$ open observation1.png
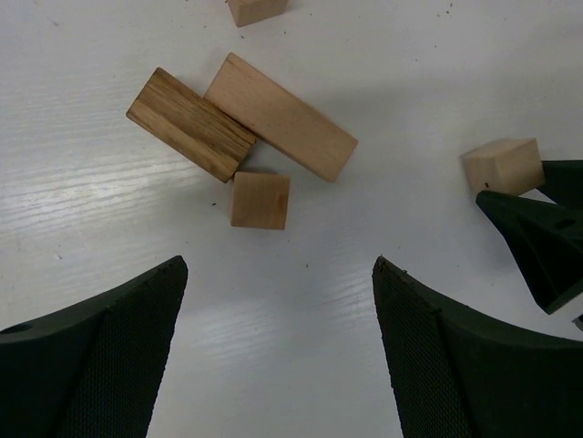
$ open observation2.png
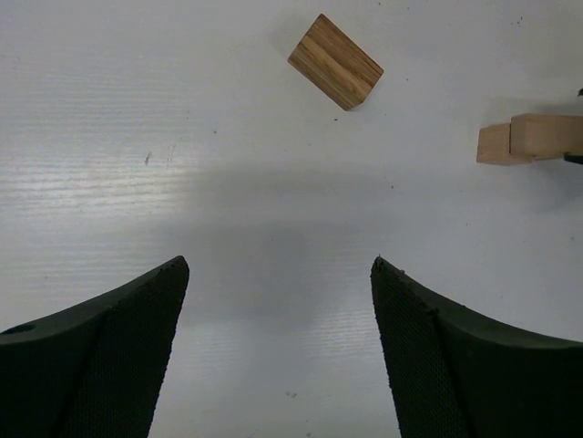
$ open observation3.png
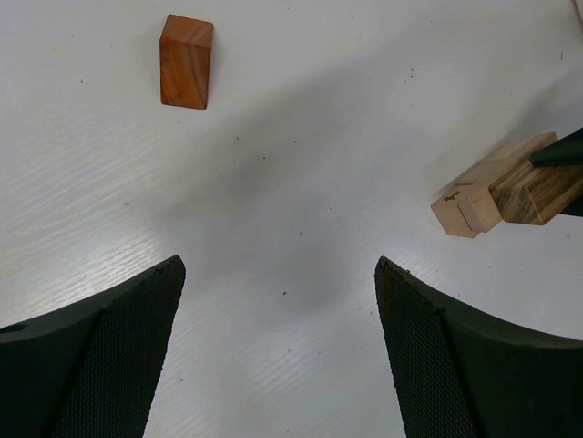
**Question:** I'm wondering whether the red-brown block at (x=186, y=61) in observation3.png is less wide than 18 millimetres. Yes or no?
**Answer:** No.

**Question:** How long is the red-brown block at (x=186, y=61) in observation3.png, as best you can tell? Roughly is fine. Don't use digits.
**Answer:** Fifty-seven millimetres.

